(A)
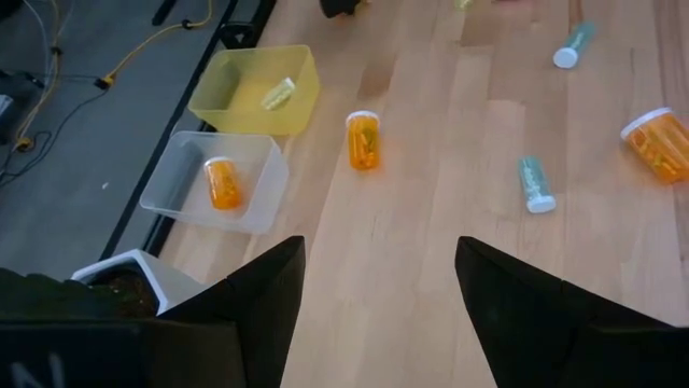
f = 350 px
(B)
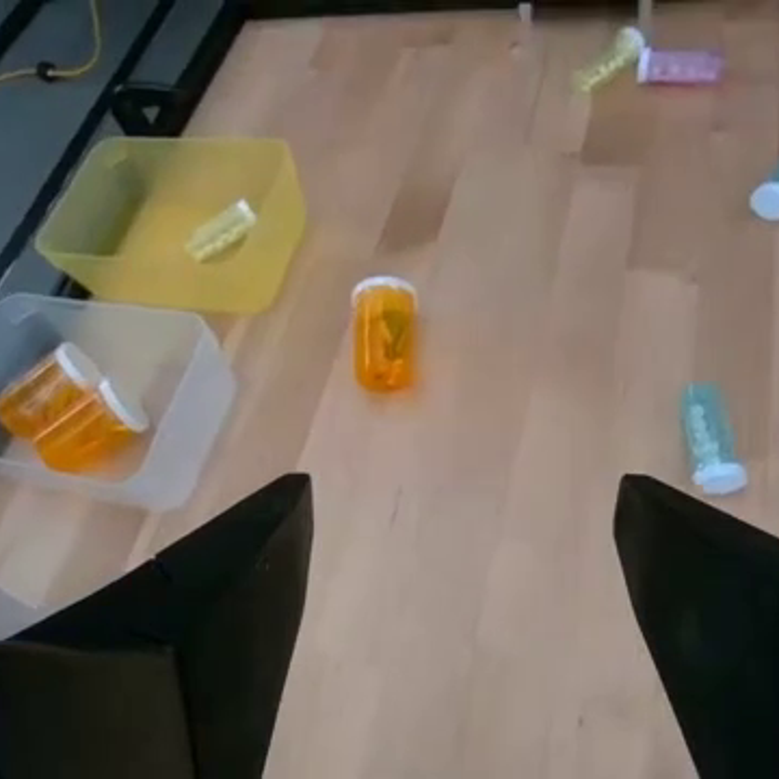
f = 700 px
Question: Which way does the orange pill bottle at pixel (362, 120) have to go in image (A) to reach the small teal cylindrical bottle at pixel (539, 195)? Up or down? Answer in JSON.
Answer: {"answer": "down"}

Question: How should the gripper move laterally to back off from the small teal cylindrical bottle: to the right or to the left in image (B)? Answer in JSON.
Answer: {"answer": "left"}

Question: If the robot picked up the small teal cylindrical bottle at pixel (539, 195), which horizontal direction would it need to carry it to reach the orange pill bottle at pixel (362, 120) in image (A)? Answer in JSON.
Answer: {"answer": "left"}

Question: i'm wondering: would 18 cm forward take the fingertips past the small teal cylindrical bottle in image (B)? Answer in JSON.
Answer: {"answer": false}

